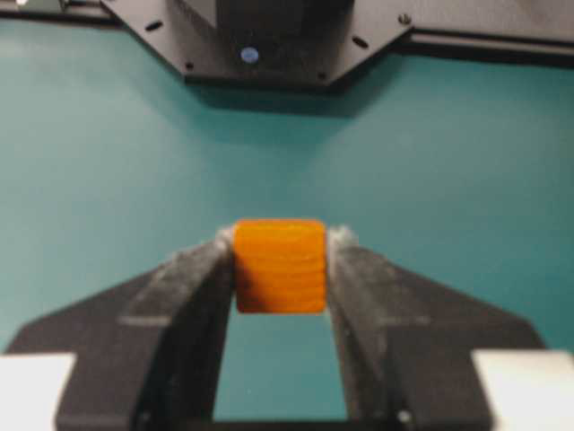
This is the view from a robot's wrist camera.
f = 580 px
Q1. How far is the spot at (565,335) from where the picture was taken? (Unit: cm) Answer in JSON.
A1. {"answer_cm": 28.3}

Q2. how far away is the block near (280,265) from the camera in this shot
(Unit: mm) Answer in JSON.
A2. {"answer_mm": 147}

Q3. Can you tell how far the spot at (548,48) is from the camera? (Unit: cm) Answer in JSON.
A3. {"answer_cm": 37.6}

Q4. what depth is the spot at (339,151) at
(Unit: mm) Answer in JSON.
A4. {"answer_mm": 328}

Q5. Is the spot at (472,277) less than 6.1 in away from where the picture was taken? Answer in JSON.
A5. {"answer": false}

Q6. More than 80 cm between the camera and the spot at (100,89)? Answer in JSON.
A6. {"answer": false}

